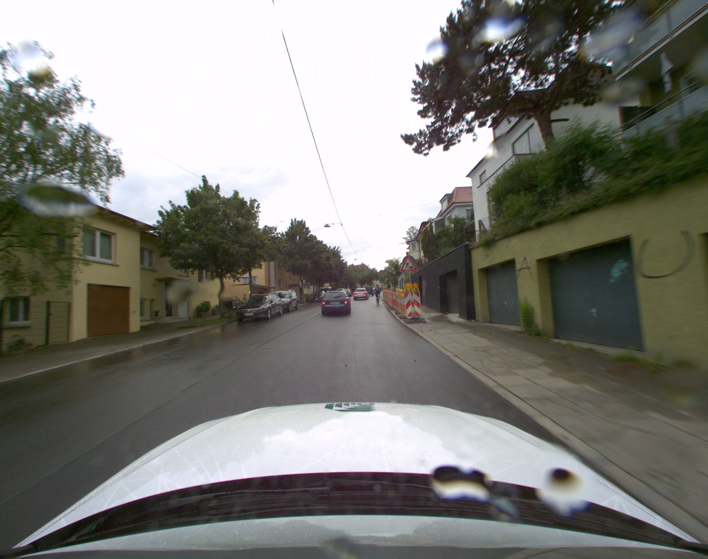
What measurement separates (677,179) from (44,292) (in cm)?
1916

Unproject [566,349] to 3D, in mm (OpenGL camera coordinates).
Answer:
(4494, -1469, -6535)

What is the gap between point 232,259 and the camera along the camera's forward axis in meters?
17.4

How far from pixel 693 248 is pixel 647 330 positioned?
1497mm

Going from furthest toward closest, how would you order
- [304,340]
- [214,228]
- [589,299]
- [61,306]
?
[214,228] → [61,306] → [304,340] → [589,299]

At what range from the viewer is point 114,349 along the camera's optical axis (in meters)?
8.98

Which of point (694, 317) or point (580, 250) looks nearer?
point (694, 317)

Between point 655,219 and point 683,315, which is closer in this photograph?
point 683,315

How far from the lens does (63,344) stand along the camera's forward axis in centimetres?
1149

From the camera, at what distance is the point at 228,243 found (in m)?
16.5

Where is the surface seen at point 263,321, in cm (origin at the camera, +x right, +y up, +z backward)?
(-485, -223, -1606)

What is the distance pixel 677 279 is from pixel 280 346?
783 cm

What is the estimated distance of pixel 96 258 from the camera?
44.1 ft

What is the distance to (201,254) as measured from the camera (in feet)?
61.8

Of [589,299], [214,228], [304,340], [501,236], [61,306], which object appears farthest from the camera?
[214,228]

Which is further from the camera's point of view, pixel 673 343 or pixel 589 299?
pixel 589 299

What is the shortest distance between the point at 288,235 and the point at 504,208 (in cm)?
3178

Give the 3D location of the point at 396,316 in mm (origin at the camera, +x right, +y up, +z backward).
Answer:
(2166, -1892, -15836)

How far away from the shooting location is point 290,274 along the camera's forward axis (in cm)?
4744

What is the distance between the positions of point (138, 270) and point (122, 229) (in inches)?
84.8

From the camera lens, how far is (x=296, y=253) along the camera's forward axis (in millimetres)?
38005

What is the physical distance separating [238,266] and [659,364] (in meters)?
19.8

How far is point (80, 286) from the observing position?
12.4 m
